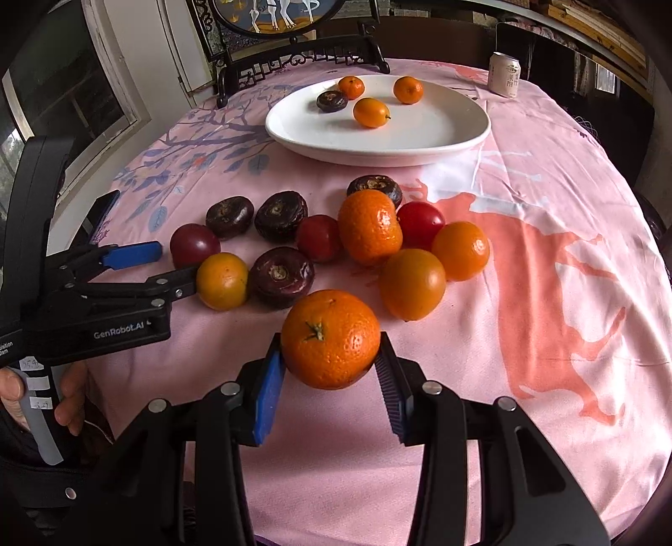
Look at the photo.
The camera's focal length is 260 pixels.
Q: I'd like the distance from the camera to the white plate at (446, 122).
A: About 251 millimetres
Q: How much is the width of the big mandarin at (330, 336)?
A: About 40 millimetres
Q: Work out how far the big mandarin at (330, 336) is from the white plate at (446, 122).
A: About 294 millimetres
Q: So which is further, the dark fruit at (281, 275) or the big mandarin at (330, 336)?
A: The dark fruit
